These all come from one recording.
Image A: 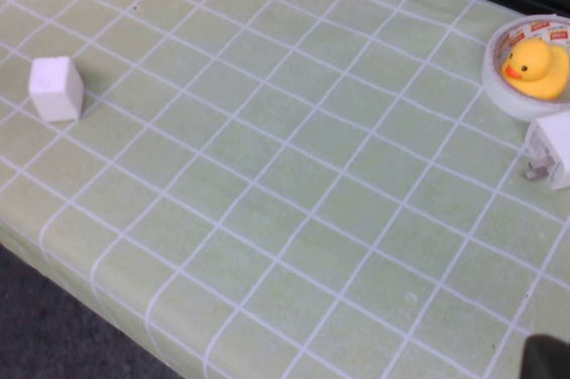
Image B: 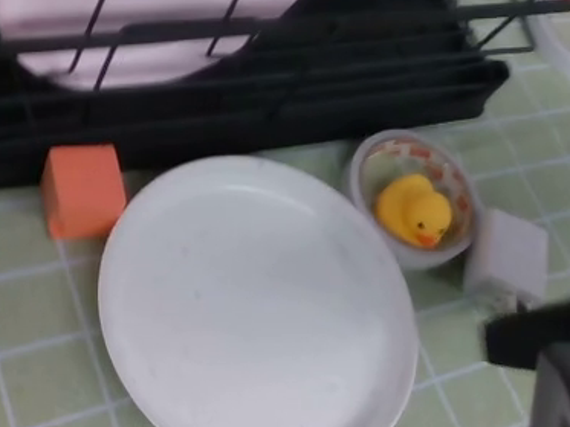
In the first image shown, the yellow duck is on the right.
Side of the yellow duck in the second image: right.
